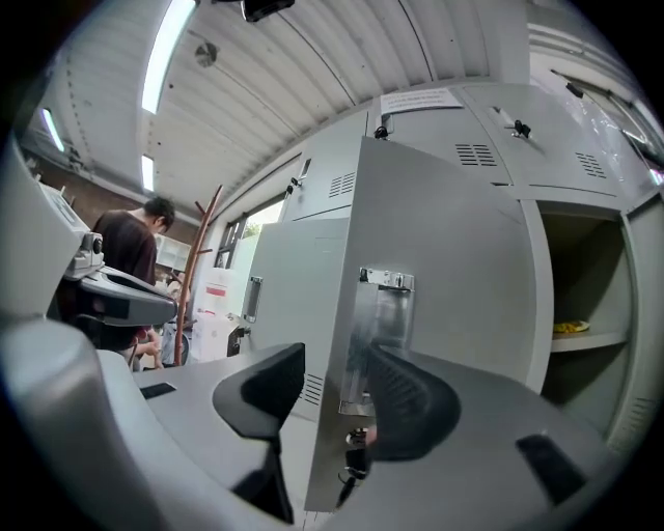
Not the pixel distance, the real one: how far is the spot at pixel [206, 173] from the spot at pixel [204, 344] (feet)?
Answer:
8.9
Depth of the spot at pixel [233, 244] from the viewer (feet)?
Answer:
9.2
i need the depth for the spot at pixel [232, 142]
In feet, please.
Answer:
5.0
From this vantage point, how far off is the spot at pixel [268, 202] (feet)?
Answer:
7.8
